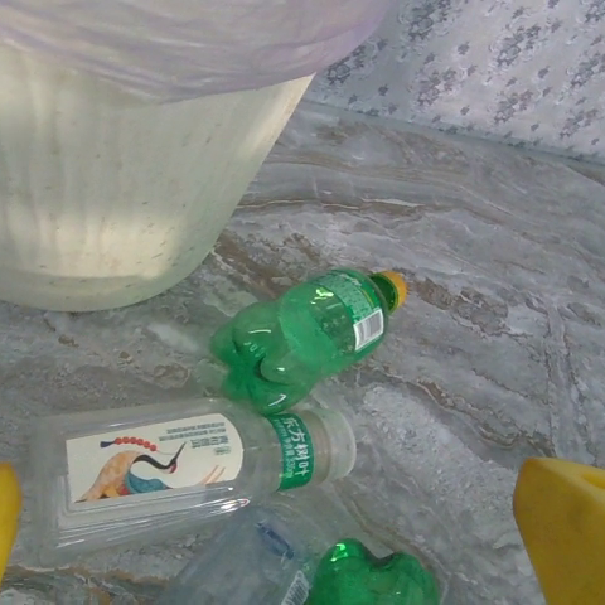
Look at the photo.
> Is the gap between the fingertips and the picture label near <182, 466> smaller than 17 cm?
Yes
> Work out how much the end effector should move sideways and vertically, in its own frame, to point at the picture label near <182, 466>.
Left: 3.5 cm; down: 8.6 cm
